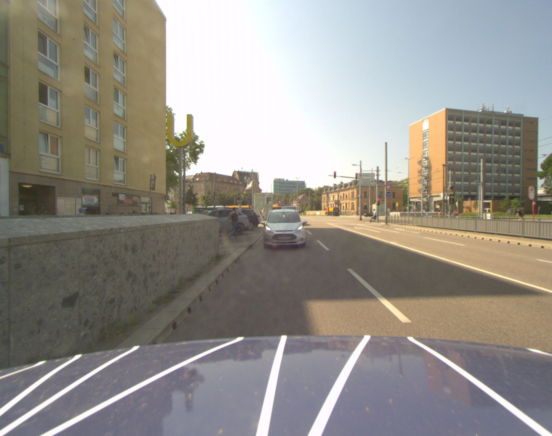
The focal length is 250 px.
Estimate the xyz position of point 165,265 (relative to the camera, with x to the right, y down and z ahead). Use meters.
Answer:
(-1.88, 0.81, 4.30)

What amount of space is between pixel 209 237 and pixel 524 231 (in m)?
14.1

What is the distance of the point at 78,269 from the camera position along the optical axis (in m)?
2.51

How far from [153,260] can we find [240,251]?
564 cm

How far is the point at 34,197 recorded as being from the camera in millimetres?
14745

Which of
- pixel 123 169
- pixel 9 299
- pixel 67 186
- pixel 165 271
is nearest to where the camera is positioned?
pixel 9 299

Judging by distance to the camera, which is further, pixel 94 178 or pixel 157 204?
pixel 157 204

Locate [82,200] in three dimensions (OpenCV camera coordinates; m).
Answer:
(-12.68, -1.17, 16.64)

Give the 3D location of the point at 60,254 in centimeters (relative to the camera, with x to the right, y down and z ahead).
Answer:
(-197, 33, 234)

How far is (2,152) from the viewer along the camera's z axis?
38.8 ft

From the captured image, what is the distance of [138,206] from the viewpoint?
2270 cm

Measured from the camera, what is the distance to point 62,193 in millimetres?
15039

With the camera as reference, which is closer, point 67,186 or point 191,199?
point 67,186

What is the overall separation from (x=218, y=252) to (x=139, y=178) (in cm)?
1759

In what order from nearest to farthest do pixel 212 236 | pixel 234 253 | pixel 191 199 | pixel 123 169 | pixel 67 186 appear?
pixel 212 236 < pixel 234 253 < pixel 67 186 < pixel 123 169 < pixel 191 199

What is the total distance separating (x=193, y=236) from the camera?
5555 millimetres

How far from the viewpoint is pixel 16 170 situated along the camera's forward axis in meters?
12.5

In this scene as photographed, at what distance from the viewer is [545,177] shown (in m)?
73.8

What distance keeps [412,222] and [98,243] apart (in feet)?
75.9

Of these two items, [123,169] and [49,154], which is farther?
[123,169]

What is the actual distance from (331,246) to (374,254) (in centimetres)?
224

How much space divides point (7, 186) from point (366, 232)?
19987mm

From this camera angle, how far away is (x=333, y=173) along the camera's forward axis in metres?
29.9
